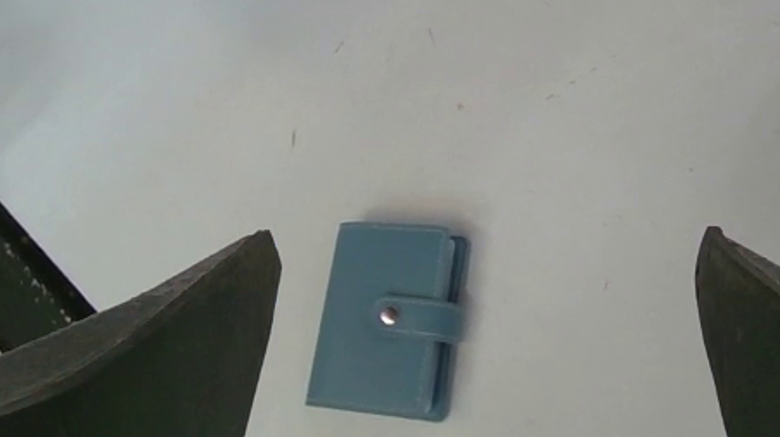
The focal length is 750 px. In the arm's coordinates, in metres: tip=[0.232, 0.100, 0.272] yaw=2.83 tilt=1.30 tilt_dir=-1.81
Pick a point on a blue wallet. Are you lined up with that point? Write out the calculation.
Blue wallet: at (391, 304)
Spot straight below the gripper: (618, 391)
Offset right in the picture ≈ -0.116 m
Offset up in the picture ≈ 0.046 m
Picture right, in the arm's axes = (cos(yaw), sin(yaw)) = (cos(2.83), sin(2.83)) = (-0.952, 0.307)
Picture up, in the arm's axes = (-sin(yaw), cos(yaw)) = (-0.307, -0.952)
Move = offset right × picture right + offset up × picture up = -0.116 × (-0.952, 0.307) + 0.046 × (-0.307, -0.952) = (0.096, -0.079) m
Target = tip + move = (0.232, 0.100) + (0.096, -0.079) = (0.328, 0.021) m
Length of the move = √(0.096² + (-0.079)²) = 0.124 m
Lined up (within 0.02 m)? 0.124 ≥ 0.02, so no
